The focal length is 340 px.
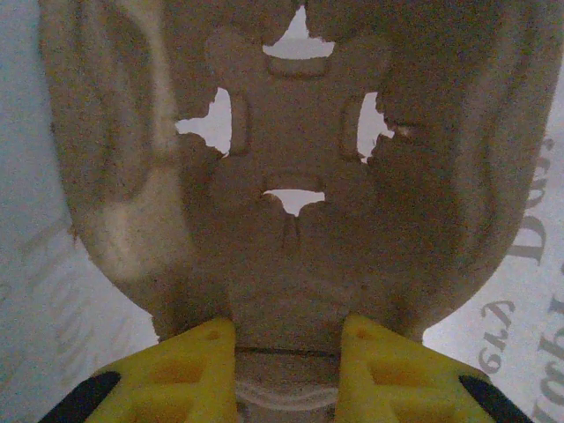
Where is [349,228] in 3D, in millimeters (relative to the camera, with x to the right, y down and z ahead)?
(21, 6, 108)

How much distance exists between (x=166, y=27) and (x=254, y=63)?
28 mm

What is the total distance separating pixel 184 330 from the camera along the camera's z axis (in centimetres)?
9.5

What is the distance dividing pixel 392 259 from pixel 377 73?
5.3cm

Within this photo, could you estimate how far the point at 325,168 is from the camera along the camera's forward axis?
0.114m

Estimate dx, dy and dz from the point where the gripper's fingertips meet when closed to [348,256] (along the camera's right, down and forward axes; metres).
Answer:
(0.018, -0.021, 0.006)

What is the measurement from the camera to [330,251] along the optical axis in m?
0.100

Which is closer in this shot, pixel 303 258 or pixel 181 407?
pixel 181 407

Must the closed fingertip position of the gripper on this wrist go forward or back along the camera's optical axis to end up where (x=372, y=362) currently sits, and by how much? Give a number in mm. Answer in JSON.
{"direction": "back", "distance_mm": 24}

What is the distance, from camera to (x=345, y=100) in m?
0.106

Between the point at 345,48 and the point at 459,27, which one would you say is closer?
the point at 459,27

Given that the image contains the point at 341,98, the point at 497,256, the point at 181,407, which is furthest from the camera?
the point at 341,98

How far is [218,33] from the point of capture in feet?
0.305

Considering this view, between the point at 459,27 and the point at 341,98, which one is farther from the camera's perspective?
the point at 341,98

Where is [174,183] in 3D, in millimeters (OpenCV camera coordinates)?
(-31, -8, 98)

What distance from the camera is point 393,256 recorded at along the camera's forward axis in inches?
3.77

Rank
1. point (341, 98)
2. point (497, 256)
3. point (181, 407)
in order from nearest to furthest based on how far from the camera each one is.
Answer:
point (181, 407)
point (497, 256)
point (341, 98)

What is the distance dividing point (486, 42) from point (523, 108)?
1.5 cm

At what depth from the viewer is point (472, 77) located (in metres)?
0.072

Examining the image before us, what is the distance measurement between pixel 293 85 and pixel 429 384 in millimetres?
86

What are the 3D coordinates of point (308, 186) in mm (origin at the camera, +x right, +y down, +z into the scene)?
(9, -8, 116)

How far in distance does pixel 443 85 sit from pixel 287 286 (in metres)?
0.062

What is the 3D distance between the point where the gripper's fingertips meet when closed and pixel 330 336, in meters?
0.012

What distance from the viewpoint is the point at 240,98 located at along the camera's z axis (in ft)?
0.350

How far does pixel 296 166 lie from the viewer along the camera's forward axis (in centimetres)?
11.5

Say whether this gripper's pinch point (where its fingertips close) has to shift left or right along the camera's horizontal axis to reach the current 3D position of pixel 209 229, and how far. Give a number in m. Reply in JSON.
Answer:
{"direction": "left", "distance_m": 0.024}

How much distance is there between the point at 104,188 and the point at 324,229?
63 millimetres
